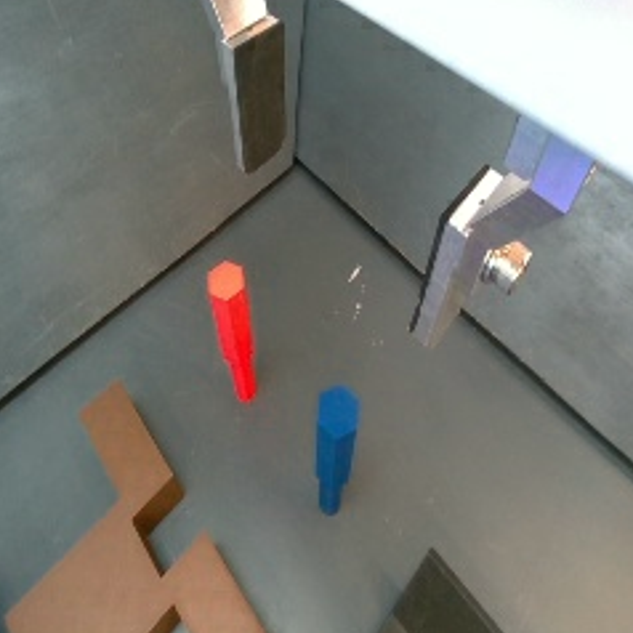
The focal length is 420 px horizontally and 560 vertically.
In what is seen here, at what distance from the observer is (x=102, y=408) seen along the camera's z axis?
280 millimetres

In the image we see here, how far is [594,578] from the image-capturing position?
10.48 inches

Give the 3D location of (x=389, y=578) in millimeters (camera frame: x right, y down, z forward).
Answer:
(46, 124, 264)

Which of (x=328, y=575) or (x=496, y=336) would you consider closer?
(x=328, y=575)

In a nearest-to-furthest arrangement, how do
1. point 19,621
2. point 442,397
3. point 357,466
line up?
1. point 19,621
2. point 357,466
3. point 442,397

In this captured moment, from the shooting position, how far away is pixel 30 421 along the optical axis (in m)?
0.31

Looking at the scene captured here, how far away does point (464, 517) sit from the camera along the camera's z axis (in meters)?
0.28

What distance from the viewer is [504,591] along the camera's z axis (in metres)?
0.26

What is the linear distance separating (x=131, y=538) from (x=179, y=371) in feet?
0.35

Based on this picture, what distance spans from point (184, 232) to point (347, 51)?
0.682 ft

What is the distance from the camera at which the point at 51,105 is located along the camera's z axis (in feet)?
1.03

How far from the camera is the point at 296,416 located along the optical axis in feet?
1.03

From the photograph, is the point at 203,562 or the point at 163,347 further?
the point at 163,347

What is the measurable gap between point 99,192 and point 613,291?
1.302 feet

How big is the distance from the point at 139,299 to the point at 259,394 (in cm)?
12.9

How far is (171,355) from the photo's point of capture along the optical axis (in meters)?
0.34

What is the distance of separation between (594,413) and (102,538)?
33.8 cm

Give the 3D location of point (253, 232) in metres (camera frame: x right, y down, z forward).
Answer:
(-0.060, -0.060, 0.397)

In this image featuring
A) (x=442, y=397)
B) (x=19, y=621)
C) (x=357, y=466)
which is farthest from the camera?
(x=442, y=397)

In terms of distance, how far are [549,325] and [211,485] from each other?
10.48 inches

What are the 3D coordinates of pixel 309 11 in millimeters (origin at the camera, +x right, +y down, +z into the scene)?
(-7, -240, 431)

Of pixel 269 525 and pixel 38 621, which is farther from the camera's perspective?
pixel 269 525

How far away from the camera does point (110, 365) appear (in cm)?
33.0
